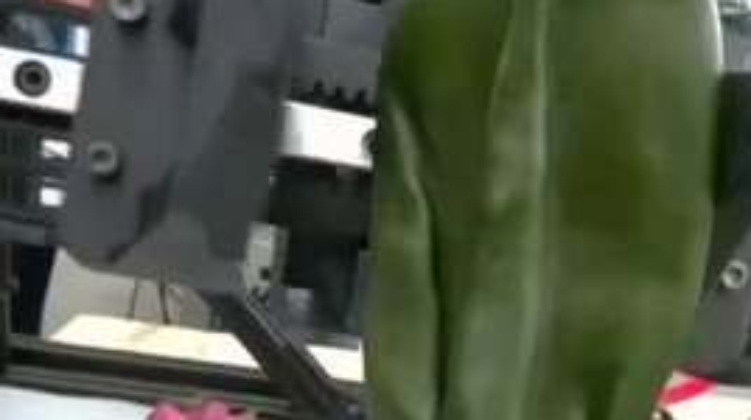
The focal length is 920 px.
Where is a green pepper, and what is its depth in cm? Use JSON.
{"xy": [545, 172], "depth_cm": 9.6}
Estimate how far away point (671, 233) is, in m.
0.096
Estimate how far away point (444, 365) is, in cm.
9.8
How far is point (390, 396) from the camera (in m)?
0.099
